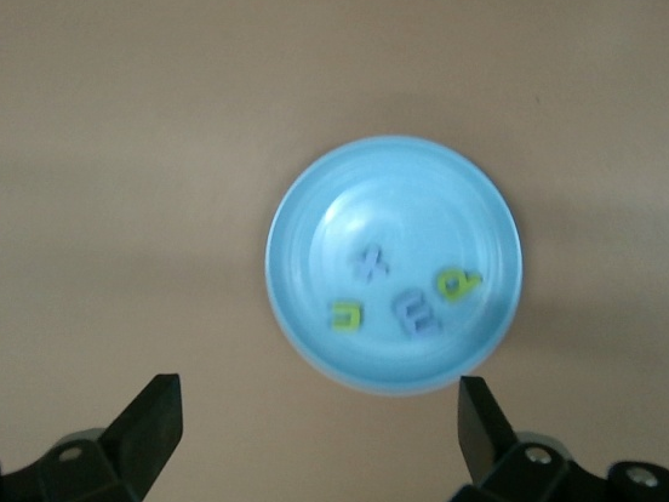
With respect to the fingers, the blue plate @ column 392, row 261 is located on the right.
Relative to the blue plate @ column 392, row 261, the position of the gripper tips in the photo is lower.
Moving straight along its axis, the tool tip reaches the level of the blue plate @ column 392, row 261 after 22.7 centimeters.
